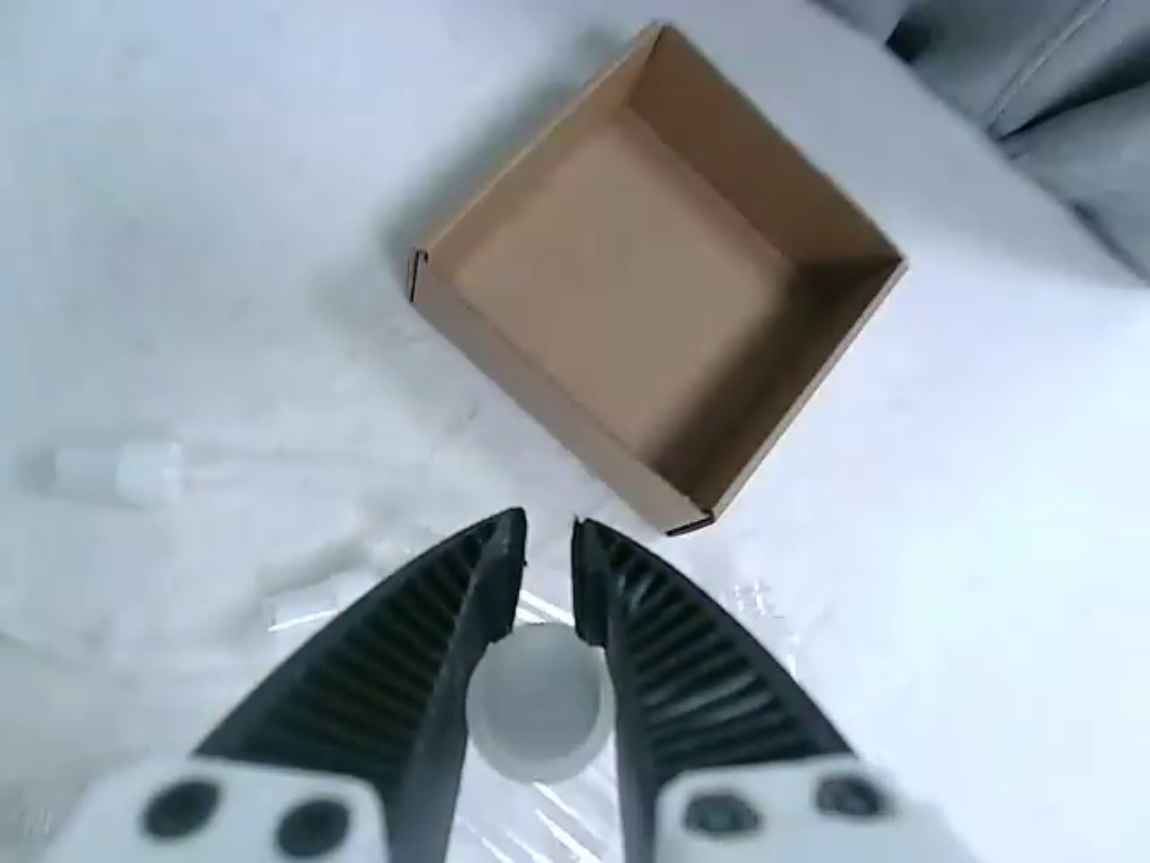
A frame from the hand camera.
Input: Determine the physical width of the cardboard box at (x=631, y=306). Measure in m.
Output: I'd estimate 0.151 m.
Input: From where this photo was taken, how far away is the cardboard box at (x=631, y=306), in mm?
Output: Close to 374 mm.
